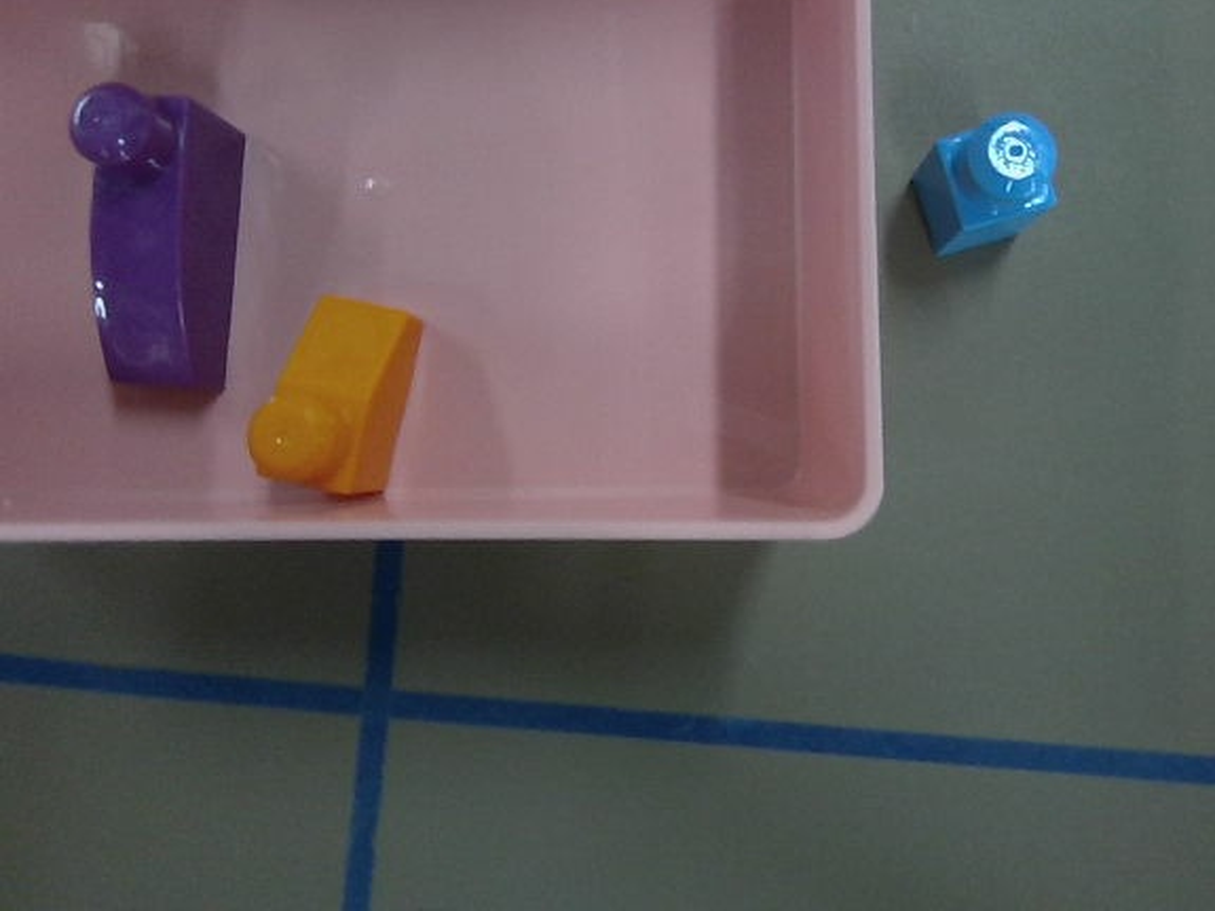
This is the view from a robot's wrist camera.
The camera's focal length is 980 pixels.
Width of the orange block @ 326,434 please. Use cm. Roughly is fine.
4
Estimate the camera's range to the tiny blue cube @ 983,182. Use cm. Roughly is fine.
30
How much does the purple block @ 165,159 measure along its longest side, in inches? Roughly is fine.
4
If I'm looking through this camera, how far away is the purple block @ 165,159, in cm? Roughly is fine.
31
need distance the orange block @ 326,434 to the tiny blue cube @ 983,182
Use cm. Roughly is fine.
21
